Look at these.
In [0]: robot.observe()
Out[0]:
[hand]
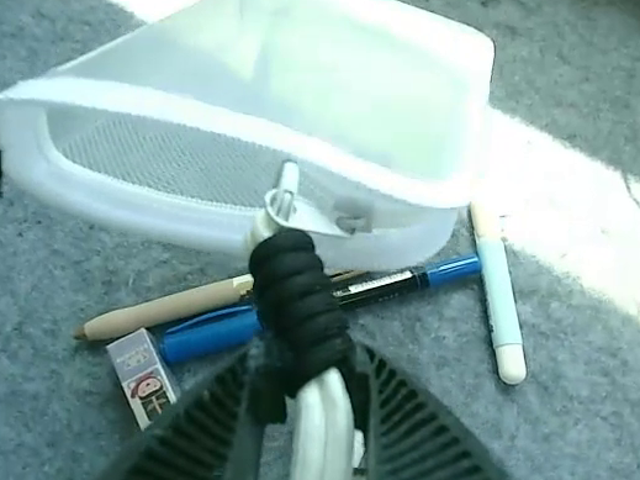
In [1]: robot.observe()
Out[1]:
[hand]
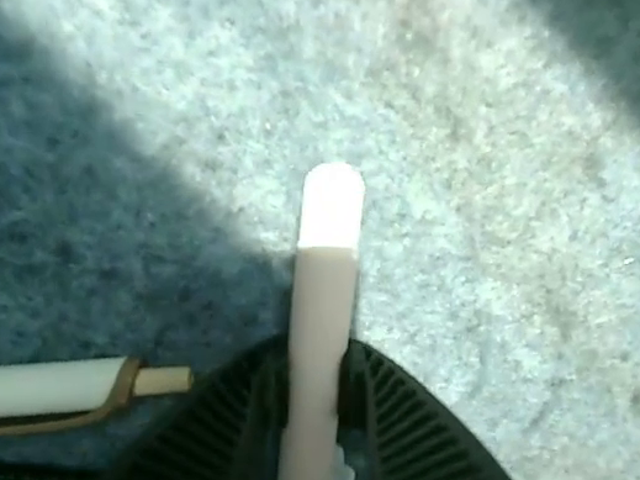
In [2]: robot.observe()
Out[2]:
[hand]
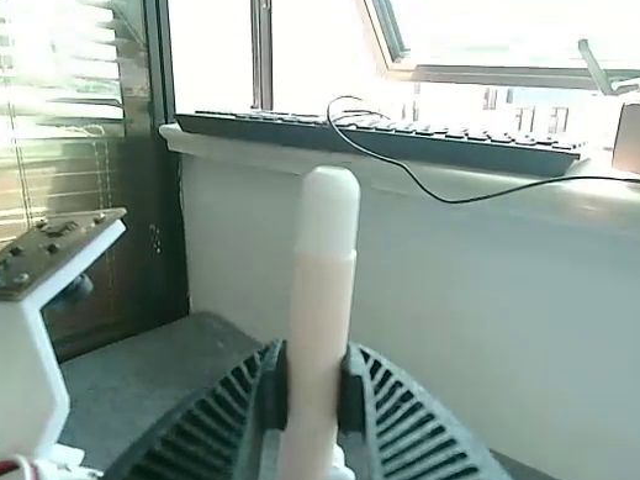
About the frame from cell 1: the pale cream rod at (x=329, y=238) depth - 107 mm.
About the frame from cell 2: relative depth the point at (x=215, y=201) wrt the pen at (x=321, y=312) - 610 mm.
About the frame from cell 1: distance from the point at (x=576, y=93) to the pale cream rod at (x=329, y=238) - 53 mm.
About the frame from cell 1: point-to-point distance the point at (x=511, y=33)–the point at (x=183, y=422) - 89 mm.
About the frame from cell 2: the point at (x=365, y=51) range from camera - 980 mm.
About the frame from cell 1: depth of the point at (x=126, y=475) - 85 mm.
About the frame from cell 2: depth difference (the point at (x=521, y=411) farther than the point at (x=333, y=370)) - 376 mm.
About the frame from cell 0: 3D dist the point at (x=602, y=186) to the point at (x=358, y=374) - 212 mm.
